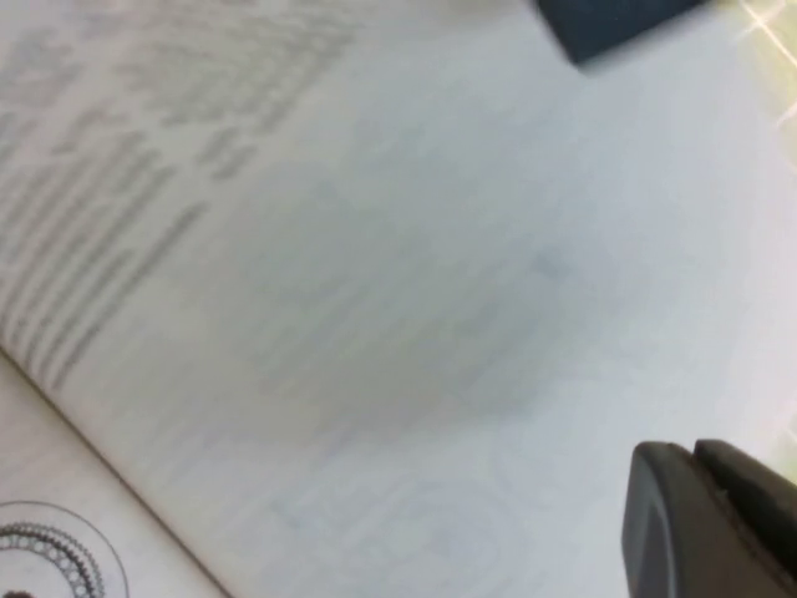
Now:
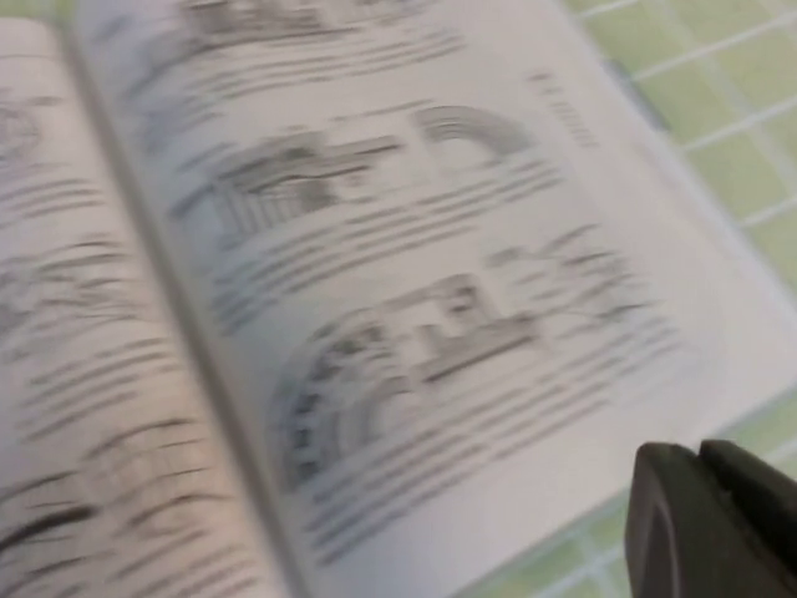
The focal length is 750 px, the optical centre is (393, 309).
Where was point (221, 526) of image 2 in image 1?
out of view
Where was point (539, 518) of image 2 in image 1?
out of view
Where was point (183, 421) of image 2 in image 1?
out of view
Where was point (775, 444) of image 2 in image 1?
hidden
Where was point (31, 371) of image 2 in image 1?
out of view
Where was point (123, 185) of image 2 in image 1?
out of view
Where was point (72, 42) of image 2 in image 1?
out of view
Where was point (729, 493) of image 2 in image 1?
on the gripper
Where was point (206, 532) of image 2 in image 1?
out of view
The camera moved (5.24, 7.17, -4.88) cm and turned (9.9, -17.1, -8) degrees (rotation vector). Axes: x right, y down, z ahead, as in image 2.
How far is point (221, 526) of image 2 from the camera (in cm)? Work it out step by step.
In image 1: out of view, so can't triangulate
Depth ~ 22.1 cm
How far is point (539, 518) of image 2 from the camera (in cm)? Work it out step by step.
In image 1: out of view, so can't triangulate
Depth ~ 23.2 cm
